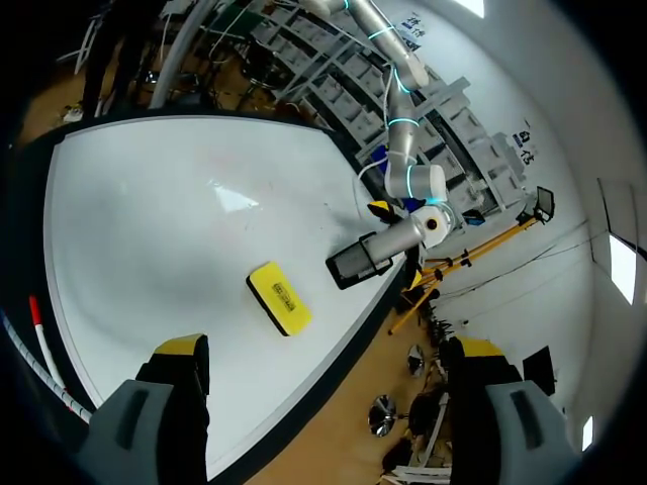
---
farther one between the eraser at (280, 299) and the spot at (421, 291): The spot at (421, 291).
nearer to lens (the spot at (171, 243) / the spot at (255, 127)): The spot at (171, 243).
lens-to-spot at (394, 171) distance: 0.570 metres.
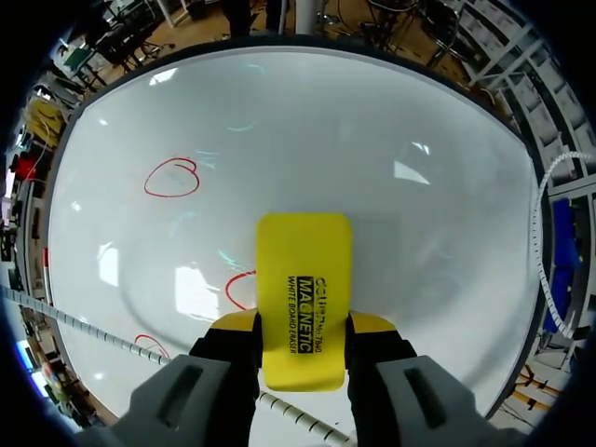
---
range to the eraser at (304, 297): 0.088 metres.
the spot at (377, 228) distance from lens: 0.125 metres.
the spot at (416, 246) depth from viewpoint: 0.124 metres.
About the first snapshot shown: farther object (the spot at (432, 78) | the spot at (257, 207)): The spot at (432, 78).
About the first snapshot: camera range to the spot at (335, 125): 2.051 metres.
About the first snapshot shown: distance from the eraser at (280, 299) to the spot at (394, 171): 0.480 metres.
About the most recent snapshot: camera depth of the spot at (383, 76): 0.138 metres.
